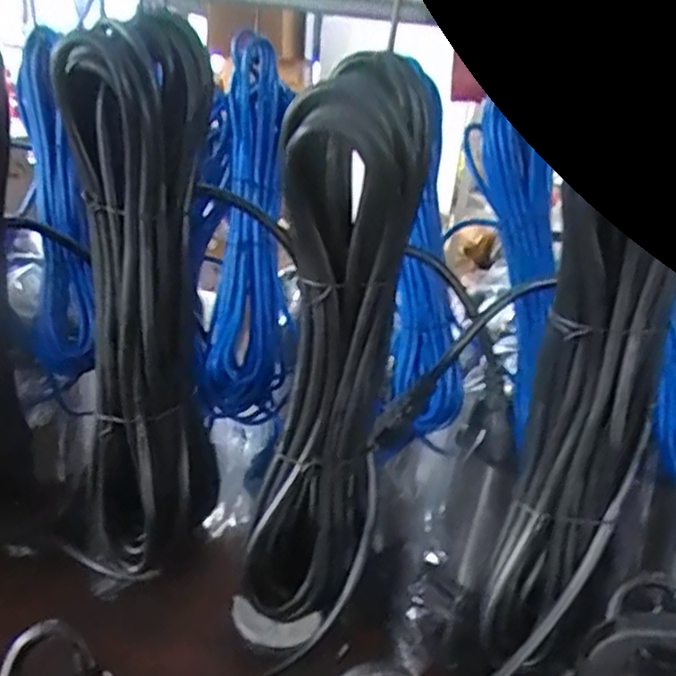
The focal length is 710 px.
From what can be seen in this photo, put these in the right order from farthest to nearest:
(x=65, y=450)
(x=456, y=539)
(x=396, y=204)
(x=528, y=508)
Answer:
1. (x=65, y=450)
2. (x=456, y=539)
3. (x=528, y=508)
4. (x=396, y=204)

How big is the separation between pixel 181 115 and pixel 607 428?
0.298 m

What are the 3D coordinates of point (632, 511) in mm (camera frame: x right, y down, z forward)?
(325, 192, 785)

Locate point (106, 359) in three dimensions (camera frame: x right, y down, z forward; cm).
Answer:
(-14.7, 1.3, 45.3)

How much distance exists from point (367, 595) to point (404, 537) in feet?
0.277

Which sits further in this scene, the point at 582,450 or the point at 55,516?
the point at 55,516

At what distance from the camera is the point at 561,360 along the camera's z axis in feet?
1.316

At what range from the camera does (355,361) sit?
43.1 centimetres

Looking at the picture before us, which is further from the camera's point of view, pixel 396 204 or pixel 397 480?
pixel 397 480

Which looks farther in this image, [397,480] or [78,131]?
[397,480]

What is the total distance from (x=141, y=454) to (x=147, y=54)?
24.6 centimetres

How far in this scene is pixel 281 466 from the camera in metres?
0.458

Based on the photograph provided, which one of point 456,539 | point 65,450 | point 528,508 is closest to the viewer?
point 528,508

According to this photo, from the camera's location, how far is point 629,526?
2.590ft

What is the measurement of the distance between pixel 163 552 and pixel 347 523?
0.527 metres

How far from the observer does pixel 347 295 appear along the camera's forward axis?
411 millimetres

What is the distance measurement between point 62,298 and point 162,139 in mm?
486

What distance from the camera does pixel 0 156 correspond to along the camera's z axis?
0.454 meters

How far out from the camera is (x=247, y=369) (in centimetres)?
77.8

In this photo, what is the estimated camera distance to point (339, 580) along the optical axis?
474 mm

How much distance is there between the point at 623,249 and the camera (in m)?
0.362

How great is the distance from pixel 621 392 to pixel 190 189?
0.902 feet

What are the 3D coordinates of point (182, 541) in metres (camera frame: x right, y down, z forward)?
(-0.202, 0.265, 0.928)
